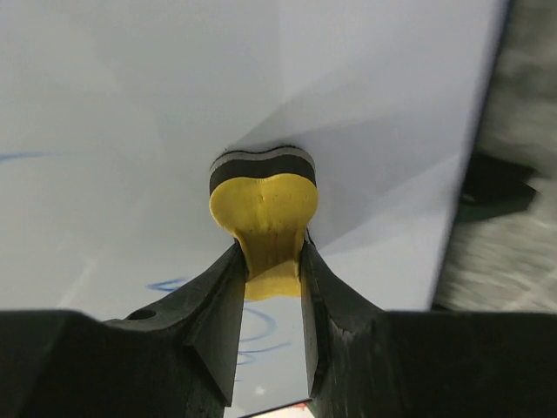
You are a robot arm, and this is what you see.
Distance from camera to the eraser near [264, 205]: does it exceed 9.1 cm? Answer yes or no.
Yes
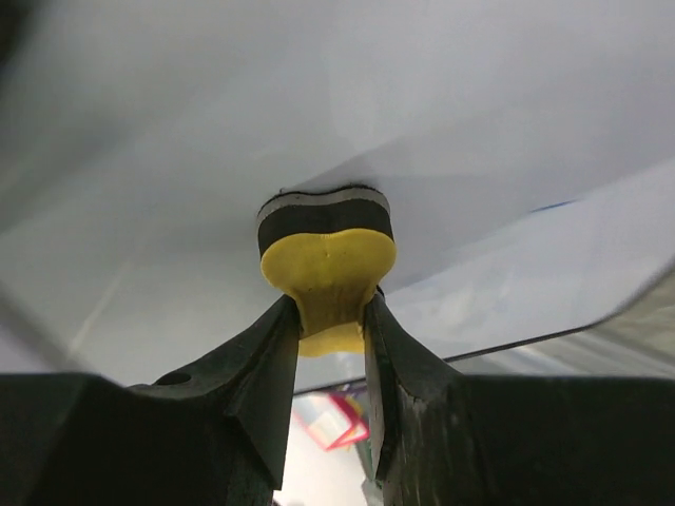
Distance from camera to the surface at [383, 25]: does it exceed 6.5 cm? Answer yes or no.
Yes
